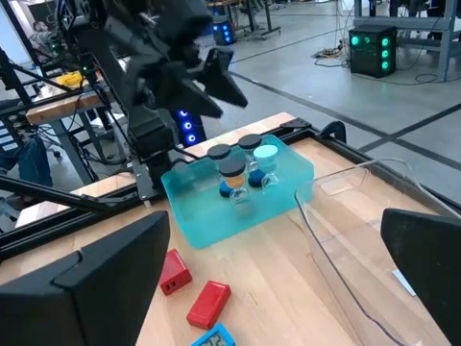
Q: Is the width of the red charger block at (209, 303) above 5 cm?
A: No
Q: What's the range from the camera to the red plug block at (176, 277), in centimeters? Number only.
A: 45.5
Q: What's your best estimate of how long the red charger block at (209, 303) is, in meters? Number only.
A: 0.061
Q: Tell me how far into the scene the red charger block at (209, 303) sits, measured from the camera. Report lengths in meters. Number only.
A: 0.414
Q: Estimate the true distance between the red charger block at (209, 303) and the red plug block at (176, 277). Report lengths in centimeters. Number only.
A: 7.1
